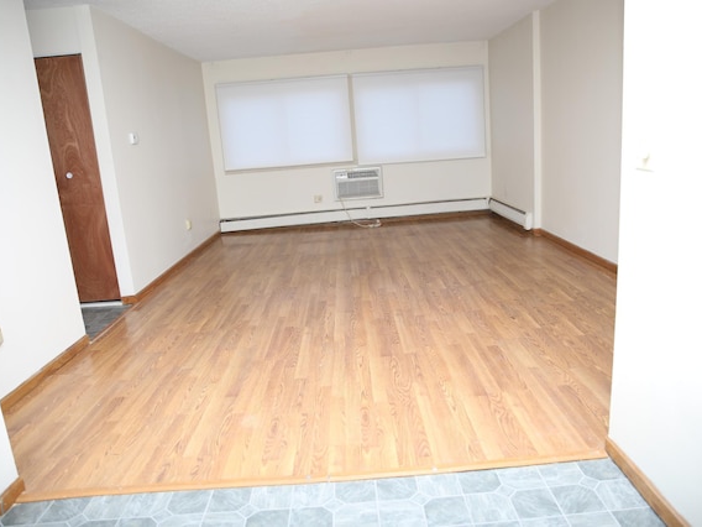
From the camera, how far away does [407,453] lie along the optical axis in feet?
7.25

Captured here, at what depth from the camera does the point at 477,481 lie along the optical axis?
2.01 metres

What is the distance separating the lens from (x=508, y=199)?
704cm

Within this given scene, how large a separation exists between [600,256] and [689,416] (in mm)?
3292

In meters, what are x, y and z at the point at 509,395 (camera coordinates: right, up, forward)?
(0.74, -0.62, 2.62)

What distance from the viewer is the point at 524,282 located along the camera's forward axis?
4.40 meters

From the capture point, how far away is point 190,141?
6.55 m

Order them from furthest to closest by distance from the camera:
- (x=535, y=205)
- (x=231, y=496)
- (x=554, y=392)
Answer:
(x=535, y=205), (x=554, y=392), (x=231, y=496)

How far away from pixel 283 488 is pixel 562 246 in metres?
4.21

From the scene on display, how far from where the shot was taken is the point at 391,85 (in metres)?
7.40

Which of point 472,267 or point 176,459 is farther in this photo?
point 472,267

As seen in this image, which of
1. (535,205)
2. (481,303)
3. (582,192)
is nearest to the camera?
(481,303)

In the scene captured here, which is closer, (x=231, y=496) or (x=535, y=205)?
(x=231, y=496)

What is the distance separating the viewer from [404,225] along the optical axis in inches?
287

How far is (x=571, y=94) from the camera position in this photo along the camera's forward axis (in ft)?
16.4

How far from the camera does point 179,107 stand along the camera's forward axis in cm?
624

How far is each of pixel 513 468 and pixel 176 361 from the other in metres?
2.05

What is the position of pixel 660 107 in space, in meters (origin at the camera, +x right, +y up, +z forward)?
(0.92, 0.46, 1.65)

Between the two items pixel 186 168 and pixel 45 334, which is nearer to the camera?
pixel 45 334

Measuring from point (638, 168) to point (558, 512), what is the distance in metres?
1.14

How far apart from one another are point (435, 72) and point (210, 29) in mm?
3260

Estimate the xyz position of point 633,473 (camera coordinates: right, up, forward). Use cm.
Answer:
(97, -72, 192)

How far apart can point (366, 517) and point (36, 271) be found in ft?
7.93
